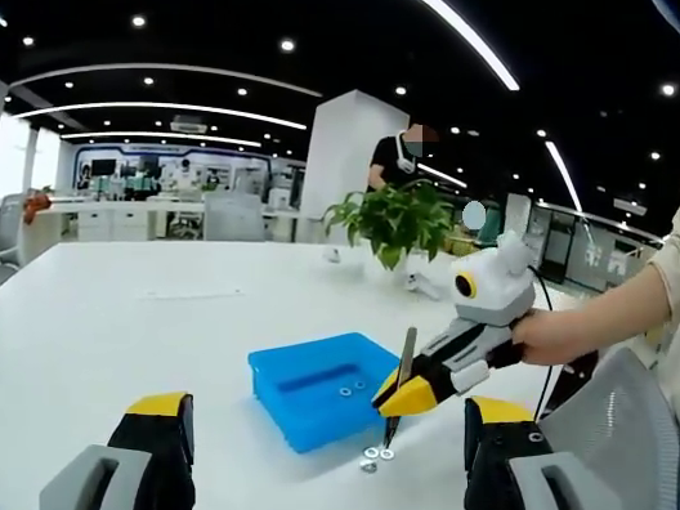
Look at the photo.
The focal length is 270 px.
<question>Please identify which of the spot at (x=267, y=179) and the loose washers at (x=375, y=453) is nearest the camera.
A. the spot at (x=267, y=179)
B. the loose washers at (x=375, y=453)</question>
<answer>B</answer>
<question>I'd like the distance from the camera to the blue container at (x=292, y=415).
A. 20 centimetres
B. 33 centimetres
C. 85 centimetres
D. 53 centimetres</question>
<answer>A</answer>
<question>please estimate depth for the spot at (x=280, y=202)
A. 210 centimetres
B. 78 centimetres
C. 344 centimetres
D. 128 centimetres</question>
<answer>C</answer>
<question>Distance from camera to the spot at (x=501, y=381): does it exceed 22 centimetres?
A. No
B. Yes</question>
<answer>B</answer>
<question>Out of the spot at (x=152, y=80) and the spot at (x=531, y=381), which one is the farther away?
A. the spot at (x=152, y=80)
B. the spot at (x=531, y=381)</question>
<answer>A</answer>
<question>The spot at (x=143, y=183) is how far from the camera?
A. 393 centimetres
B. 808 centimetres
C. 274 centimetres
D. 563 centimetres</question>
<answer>A</answer>
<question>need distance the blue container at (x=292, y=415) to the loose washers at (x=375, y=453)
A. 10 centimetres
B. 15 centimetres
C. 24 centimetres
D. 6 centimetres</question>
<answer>A</answer>
